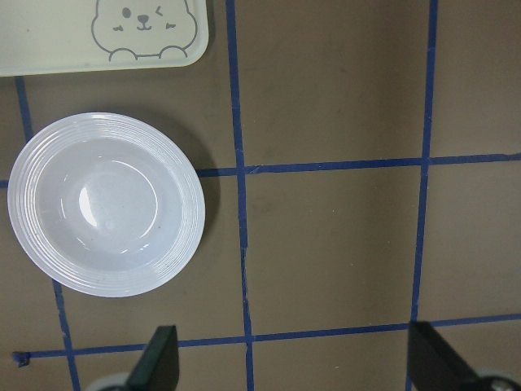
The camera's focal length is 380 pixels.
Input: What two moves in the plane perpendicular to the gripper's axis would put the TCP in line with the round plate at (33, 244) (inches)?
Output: 11.1 in to the left, then 1.2 in down
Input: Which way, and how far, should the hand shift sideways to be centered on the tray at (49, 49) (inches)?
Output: 9.8 in to the left
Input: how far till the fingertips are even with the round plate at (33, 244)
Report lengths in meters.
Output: Approximately 0.282 m
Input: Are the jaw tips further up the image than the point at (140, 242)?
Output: No
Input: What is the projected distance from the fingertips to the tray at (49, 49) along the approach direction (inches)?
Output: Approximately 11.0 in
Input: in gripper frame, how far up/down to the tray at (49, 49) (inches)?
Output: 7.5 in up
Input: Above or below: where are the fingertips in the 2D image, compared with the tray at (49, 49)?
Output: Below
